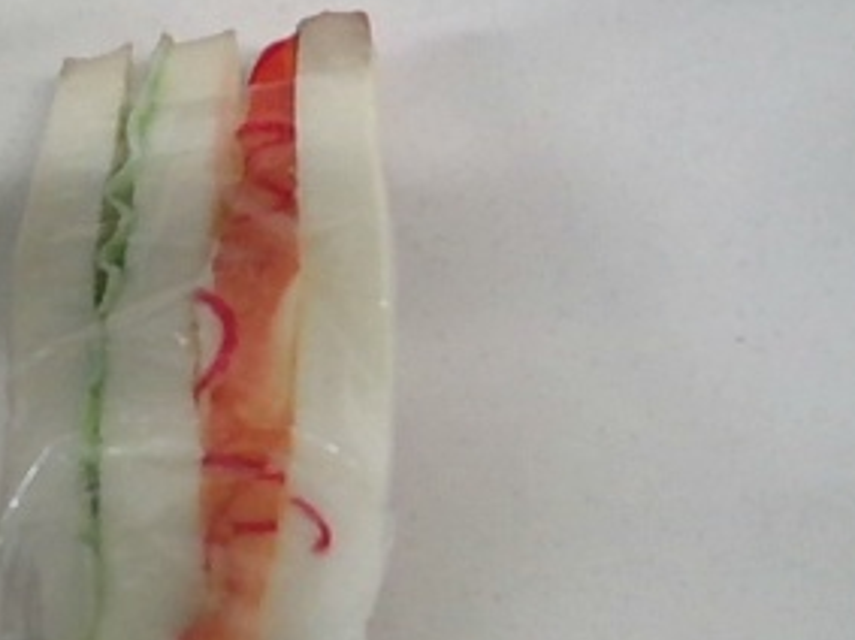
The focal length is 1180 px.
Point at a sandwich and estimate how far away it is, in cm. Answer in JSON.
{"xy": [197, 439], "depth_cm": 12.4}
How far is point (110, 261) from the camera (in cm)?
14.4
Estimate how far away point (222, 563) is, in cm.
11.6
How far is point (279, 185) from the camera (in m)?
0.15
